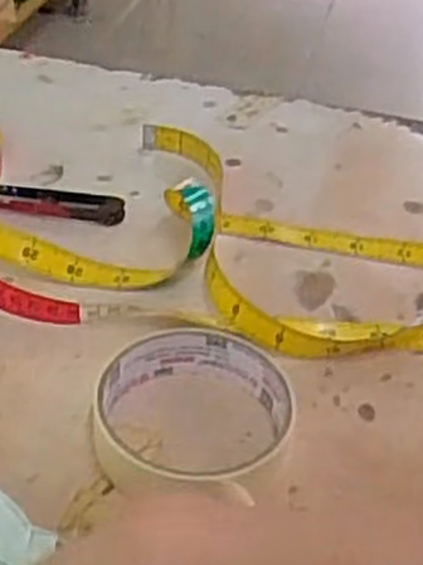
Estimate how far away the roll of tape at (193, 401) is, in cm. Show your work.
Endpoints: (91, 410), (295, 410)
True size ≈ 8.8 cm
Size in pixels = 295 - 91 = 204 px
Focal length ≈ 950 px
Distance from the camera = focal length × true size / size in pixels = 950 × 8.8 / 204 = 41.0 cm
